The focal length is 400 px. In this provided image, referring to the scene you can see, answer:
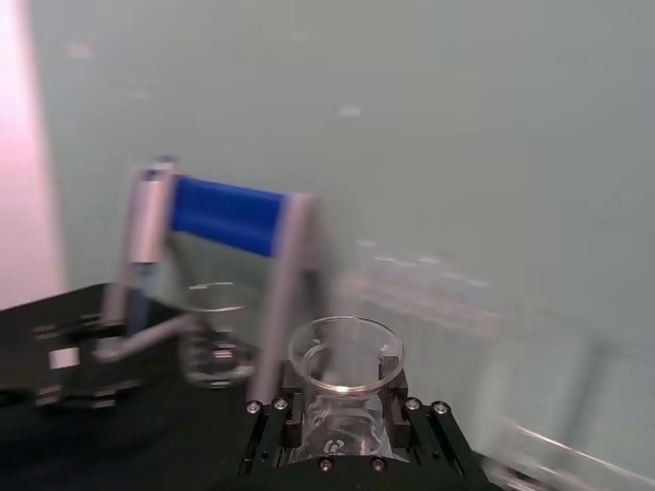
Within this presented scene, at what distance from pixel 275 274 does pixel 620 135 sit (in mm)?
323

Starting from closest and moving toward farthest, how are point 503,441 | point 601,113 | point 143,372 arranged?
point 601,113 < point 503,441 < point 143,372

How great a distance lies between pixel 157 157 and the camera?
0.677 metres

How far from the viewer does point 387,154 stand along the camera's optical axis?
43.9 cm

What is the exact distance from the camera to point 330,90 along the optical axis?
46.1 cm

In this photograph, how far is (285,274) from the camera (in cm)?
40.7

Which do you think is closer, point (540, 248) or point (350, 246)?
point (540, 248)

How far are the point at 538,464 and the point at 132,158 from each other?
0.745 metres

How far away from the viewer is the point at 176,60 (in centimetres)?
59.9

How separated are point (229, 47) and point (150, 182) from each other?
21.0 cm

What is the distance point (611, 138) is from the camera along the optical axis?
1.054 feet

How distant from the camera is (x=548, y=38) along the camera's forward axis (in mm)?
331

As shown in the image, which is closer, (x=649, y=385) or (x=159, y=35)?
(x=649, y=385)

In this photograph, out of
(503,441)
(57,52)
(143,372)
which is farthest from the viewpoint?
(57,52)

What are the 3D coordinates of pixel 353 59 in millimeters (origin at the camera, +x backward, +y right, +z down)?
(-436, 31, -202)

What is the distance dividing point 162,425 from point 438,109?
45.6cm

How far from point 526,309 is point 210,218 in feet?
1.166

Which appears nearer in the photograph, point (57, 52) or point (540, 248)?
point (540, 248)

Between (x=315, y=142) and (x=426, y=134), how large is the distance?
141 millimetres

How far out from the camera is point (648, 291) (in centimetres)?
32.9

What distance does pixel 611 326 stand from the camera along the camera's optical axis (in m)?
0.351

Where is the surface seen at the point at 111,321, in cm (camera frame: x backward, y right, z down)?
(-41.3, -22.1, 7.8)

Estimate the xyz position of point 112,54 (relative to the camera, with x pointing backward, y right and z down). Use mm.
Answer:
(-688, -367, -330)
